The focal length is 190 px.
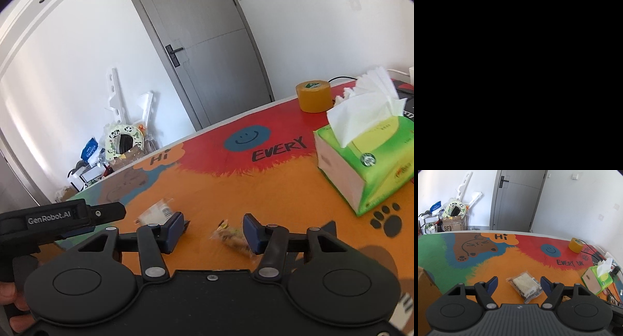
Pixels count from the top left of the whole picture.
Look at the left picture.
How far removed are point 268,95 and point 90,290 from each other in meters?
2.017

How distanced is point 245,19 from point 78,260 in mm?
1926

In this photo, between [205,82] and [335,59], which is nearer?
[335,59]

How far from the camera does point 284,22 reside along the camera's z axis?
2.724 feet

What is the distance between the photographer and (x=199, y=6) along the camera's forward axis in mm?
1250

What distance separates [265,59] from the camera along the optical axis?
1485 mm

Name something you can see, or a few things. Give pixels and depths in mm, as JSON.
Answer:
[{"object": "green tissue box", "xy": [368, 165], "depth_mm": 126}, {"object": "biscuit packet", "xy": [155, 213], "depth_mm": 249}, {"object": "yellow tape roll", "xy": [313, 97], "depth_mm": 328}, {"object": "small brown snack packet", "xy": [232, 238], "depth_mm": 187}]

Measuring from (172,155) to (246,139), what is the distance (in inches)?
6.96

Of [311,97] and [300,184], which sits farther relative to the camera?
[311,97]

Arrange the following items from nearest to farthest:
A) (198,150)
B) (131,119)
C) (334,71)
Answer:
(198,150), (334,71), (131,119)

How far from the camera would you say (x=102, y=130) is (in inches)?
70.03

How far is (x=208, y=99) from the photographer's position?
176.1 centimetres

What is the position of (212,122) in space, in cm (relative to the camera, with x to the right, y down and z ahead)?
(0.3, -48.8, 188.8)

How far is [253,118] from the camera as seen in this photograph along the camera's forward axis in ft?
1.380

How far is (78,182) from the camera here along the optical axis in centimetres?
193.9

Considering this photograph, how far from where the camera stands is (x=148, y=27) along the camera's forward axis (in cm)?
130.8

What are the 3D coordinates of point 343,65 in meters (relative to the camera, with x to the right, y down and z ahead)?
(0.558, -0.450, 0.592)

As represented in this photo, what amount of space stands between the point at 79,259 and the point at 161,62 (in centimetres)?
182.2
